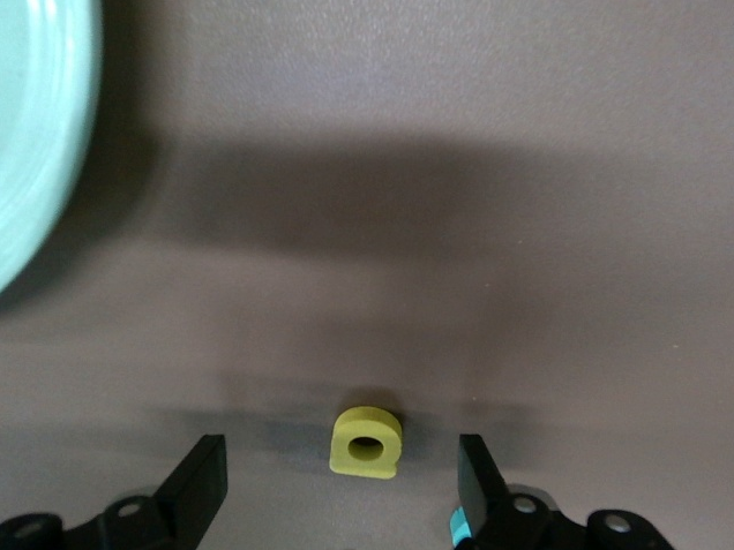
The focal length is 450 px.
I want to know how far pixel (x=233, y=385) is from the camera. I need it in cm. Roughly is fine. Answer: 15 cm
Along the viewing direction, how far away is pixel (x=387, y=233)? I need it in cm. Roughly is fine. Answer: 13 cm
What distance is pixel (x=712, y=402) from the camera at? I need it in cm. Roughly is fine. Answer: 15 cm
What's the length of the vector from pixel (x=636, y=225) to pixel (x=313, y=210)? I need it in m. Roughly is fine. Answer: 0.09 m
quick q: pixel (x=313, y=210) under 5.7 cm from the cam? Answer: no
